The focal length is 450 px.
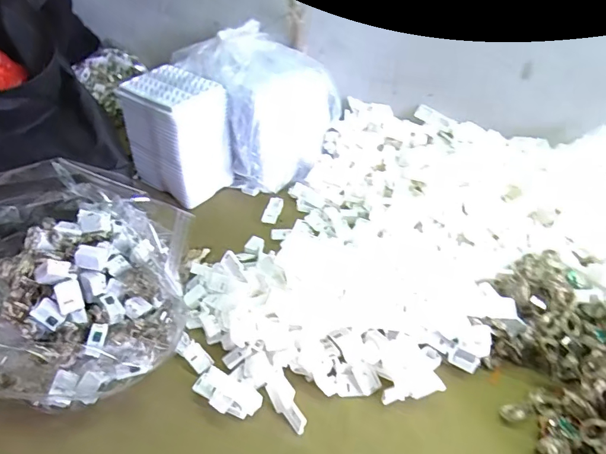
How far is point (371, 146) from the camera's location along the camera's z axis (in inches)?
26.56

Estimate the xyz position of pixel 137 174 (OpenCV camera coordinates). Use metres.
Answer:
(-0.262, -0.083, 0.708)

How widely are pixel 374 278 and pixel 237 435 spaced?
8.16 inches

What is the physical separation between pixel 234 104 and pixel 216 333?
30.8 centimetres

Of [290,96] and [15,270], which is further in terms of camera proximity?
[290,96]

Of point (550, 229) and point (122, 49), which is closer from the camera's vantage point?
point (550, 229)

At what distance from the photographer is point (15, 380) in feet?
1.222

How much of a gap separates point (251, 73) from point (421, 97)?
0.253 meters

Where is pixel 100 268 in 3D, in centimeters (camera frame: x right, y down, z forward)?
(-19.2, 3.9, 42.3)

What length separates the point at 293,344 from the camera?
0.430 meters

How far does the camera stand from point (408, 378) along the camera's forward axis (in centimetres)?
41.6

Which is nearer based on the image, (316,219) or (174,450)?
(174,450)

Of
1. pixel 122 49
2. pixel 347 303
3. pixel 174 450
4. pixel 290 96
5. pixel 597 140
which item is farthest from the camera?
pixel 122 49

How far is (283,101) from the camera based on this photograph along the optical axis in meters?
0.657

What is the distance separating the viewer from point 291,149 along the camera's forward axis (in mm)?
681

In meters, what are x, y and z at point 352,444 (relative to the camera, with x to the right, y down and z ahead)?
(0.043, 0.187, 0.384)

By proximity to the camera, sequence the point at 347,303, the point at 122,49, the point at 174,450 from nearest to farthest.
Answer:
the point at 174,450, the point at 347,303, the point at 122,49

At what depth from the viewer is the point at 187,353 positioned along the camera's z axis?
0.443 metres

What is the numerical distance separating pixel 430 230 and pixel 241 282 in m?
0.258

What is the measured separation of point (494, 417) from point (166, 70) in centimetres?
59.6

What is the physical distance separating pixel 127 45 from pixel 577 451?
969mm

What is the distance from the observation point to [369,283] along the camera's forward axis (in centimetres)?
47.5

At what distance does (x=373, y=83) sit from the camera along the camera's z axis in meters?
0.694
